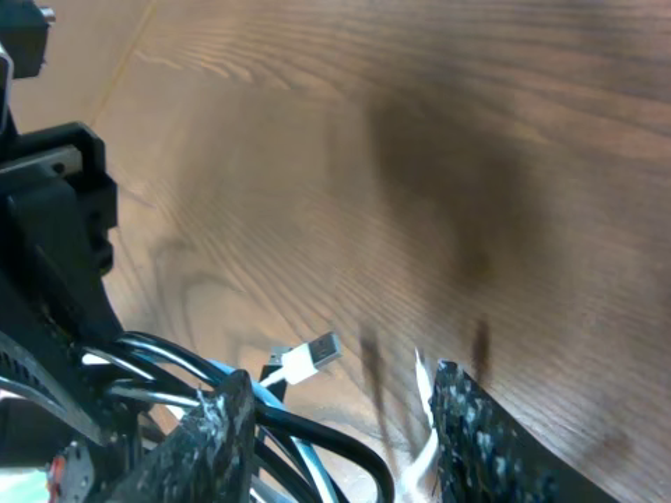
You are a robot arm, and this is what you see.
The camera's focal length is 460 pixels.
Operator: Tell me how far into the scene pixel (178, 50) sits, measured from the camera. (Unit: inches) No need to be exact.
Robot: 27
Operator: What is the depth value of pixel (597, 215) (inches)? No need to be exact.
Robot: 9
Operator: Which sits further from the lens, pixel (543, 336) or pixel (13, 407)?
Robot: pixel (13, 407)
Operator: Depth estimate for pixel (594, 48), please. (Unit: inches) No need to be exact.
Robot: 10
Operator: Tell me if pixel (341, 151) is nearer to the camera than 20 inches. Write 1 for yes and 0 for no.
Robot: 1
